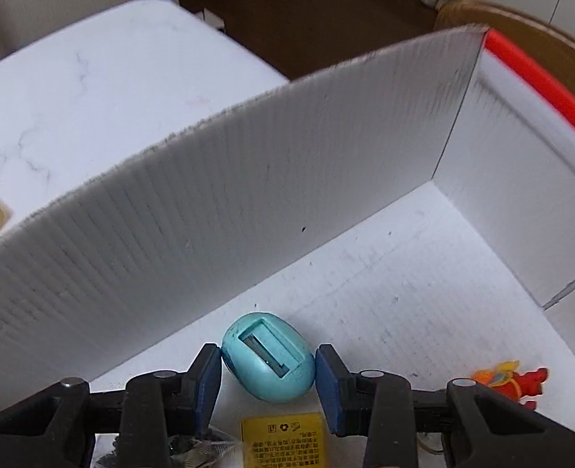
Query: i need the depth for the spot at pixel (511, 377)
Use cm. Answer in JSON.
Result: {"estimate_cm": 15.9}
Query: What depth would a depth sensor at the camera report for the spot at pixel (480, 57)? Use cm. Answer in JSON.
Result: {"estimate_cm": 15.9}
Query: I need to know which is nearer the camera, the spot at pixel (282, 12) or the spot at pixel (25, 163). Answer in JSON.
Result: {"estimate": "spot at pixel (25, 163)"}
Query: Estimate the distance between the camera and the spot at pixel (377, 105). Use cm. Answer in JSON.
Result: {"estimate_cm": 15.3}
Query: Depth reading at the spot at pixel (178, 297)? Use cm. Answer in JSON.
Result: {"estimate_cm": 17.1}
